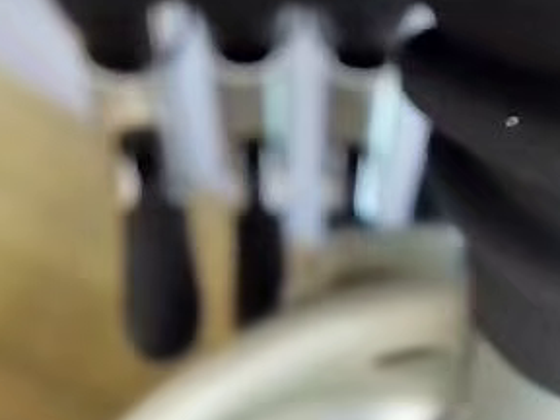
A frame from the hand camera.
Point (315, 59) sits 118 mm from the camera.
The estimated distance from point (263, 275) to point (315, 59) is 64 mm.
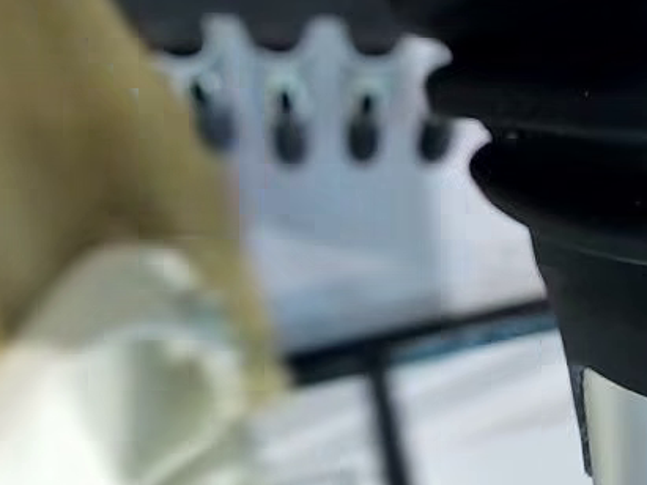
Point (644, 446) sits 91 mm from the camera.
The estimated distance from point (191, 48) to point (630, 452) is 122 mm.
